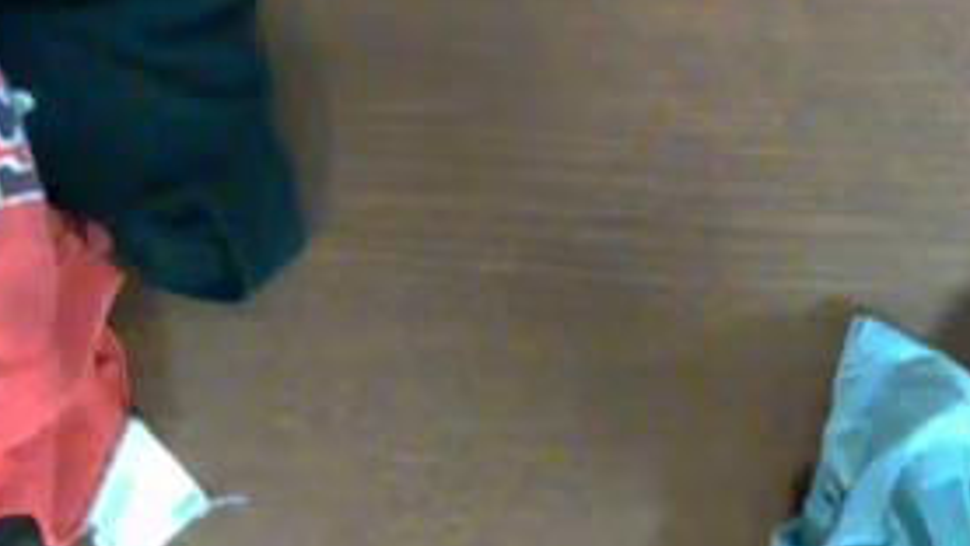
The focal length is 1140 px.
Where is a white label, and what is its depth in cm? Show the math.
Position in the image: (152, 502)
Opposite edges: (93, 536), (175, 460)
Size in the image = √((175 - 93)² + (536 - 460)²) = 112 px
Physical size ≈ 3.1 cm
Depth = focal length · physical size / size in the image = 1140 · 3.1 / 112 = 31.6 cm
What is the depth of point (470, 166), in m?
0.36
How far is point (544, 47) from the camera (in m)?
0.36
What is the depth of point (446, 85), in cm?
35.9
